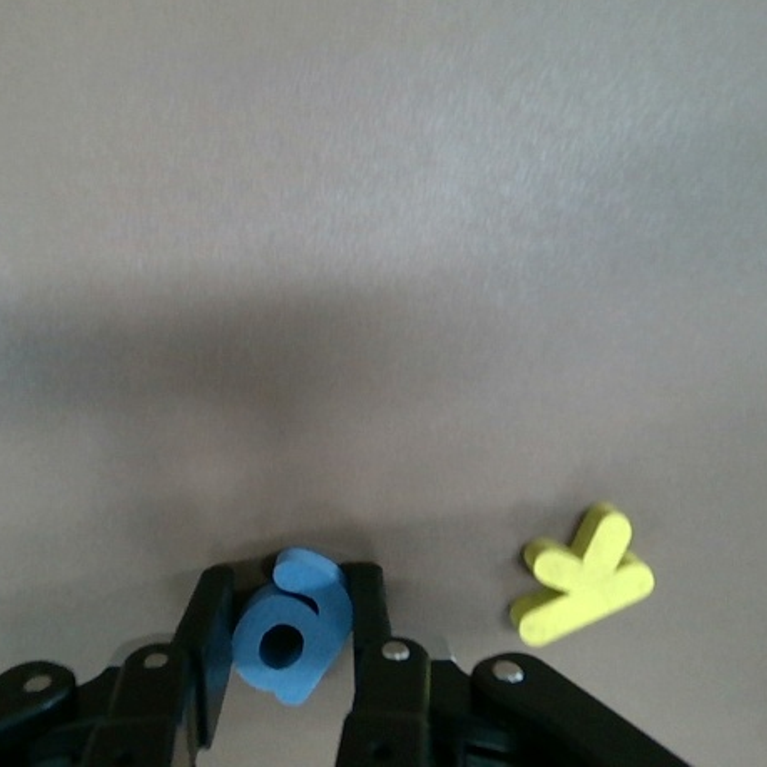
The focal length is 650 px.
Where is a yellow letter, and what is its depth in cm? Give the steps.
Position in the image: (584, 575)
Edges: (513, 602), (627, 548)
Size in pixels = √((627 - 513)² + (602 - 548)²) = 126 px
Physical size ≈ 2.9 cm
Distance from the camera = focal length × physical size / size in pixels = 650 × 2.9 / 126 = 15.0 cm
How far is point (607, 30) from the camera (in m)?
0.14
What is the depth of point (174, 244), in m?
0.14
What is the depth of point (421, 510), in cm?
15.3
